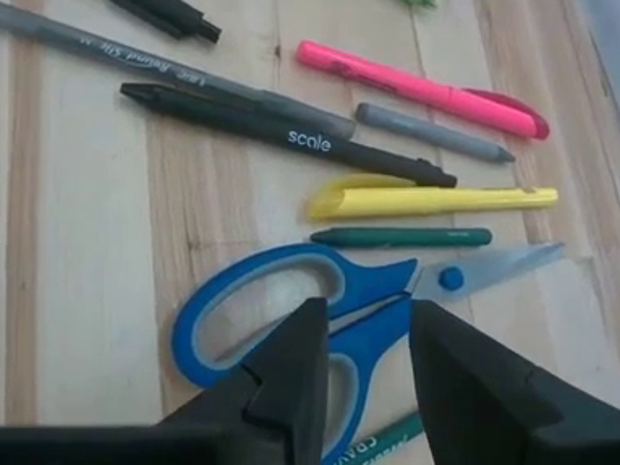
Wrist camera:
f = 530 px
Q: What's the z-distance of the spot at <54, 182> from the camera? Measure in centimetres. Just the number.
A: 17.6
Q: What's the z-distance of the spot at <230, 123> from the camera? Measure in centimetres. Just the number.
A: 20.0
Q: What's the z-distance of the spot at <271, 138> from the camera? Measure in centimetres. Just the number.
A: 20.7
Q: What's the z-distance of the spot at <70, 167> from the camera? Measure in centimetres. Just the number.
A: 17.9
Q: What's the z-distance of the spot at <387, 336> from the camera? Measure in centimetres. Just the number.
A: 19.9
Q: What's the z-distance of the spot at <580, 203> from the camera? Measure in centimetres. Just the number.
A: 27.7
